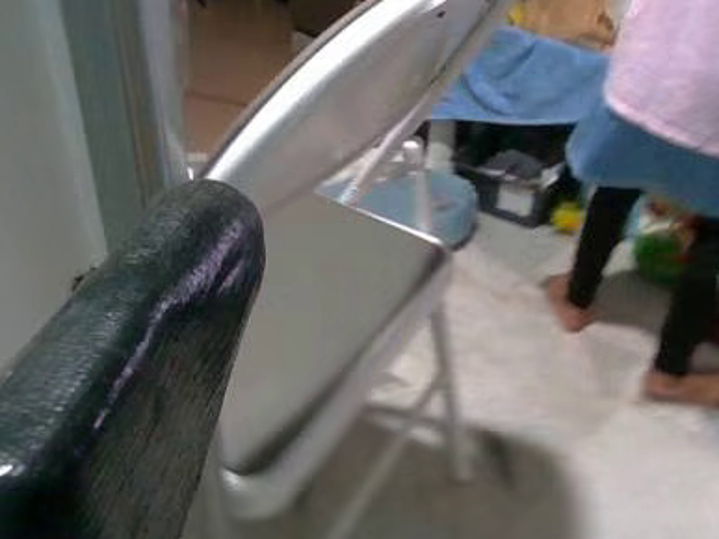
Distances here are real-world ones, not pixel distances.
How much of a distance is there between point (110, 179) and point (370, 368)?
42.8 cm

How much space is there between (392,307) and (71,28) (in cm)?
51.5

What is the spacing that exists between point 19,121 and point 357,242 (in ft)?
1.683

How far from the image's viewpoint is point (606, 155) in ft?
3.607

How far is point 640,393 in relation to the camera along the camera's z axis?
120.5cm

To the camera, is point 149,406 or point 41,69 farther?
point 41,69

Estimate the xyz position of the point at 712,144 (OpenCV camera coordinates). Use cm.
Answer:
(49.1, -17.3, 97.9)

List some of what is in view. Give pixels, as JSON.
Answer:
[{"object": "white folding chair", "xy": [359, 132]}]

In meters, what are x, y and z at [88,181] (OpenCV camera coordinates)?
(-0.123, -0.041, 0.350)

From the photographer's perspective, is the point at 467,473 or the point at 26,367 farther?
the point at 467,473

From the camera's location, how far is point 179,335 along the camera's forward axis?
7.4cm

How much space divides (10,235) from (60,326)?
29.6 centimetres

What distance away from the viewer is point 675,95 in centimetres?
98.5

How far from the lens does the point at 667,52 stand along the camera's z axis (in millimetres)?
976

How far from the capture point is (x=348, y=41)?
1.395ft

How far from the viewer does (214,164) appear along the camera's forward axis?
0.400 meters

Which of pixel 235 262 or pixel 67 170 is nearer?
pixel 235 262

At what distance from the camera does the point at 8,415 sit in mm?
62
